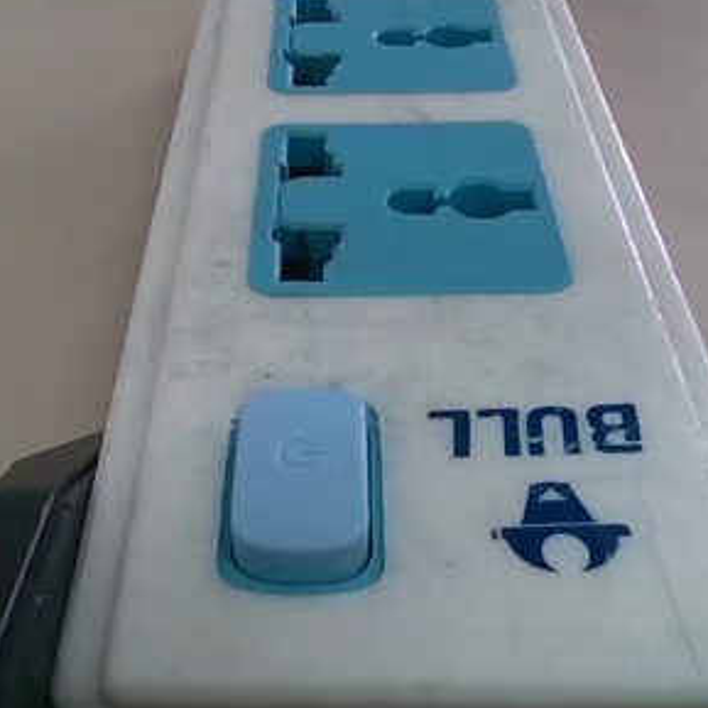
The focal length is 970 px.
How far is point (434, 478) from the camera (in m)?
0.079
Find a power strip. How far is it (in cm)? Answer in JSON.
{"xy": [422, 358], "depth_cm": 8.9}
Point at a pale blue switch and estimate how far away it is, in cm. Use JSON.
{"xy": [302, 493], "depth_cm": 7.5}
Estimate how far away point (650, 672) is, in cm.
6.7
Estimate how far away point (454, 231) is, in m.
0.103
